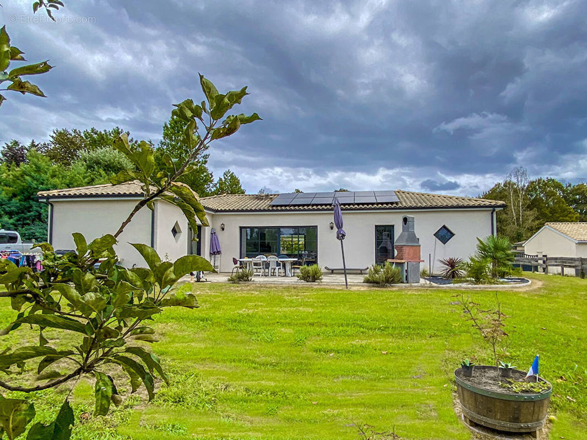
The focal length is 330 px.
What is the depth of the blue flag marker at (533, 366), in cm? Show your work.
Edges: (538, 354), (527, 377)
Actual size across the view ≈ 29.0 cm
Size in pixels = √((538 - 527)² + (377 - 354)²) = 25 px
Distance from the camera = focal length × actual size / size in pixels = 330 × 29.0 / 25 = 382.8 cm
